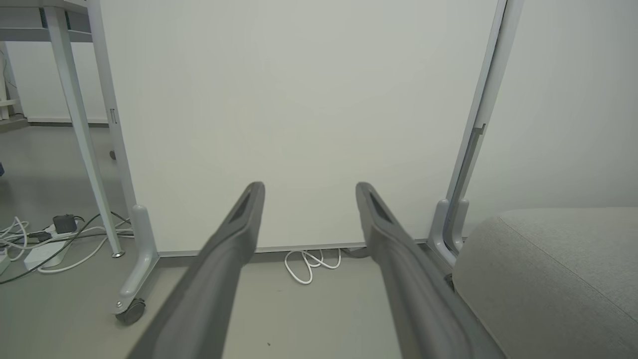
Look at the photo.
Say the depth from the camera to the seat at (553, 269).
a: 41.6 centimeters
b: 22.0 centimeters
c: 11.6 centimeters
a
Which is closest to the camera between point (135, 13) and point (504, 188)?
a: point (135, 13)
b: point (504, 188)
a
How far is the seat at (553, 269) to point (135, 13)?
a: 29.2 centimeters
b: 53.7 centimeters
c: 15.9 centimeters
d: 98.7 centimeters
d
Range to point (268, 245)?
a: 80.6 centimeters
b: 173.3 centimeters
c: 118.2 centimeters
a
